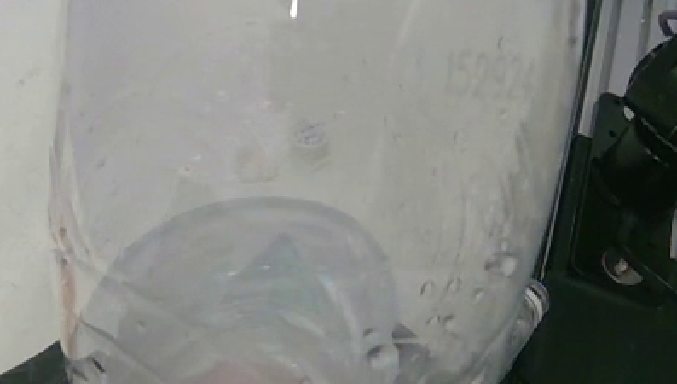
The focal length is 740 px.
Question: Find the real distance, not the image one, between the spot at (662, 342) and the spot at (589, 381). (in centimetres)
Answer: Roughly 6.7cm

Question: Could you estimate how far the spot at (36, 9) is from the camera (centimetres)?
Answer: Roughly 57.5cm

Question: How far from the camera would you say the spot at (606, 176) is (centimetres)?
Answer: Roughly 55.9cm

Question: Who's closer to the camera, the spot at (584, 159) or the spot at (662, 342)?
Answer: The spot at (662, 342)

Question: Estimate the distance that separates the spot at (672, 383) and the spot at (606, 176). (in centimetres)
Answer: Roughly 15.4cm

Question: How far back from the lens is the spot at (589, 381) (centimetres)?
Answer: Roughly 47.4cm

